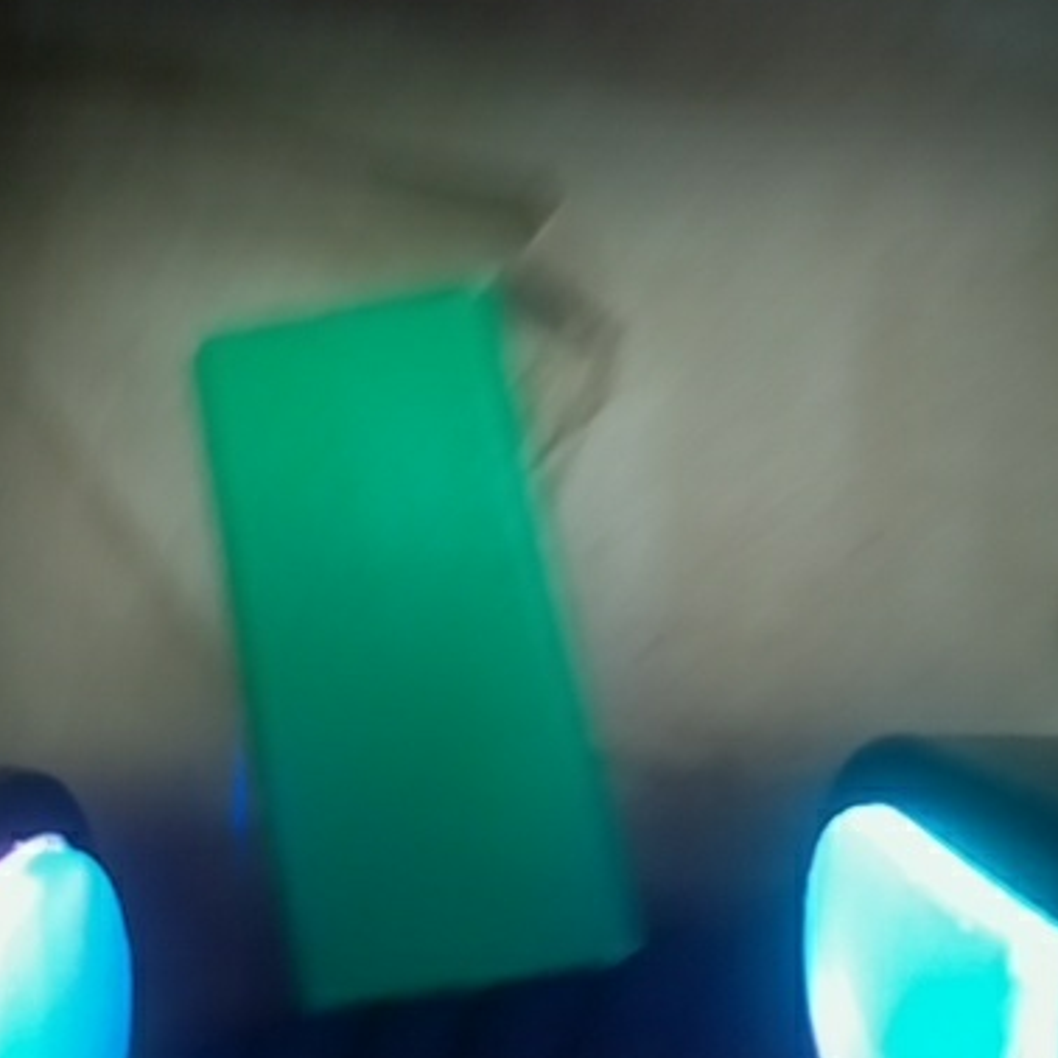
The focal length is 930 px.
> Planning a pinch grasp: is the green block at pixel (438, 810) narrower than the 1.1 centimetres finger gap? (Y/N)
N
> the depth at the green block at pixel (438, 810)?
3.1 inches
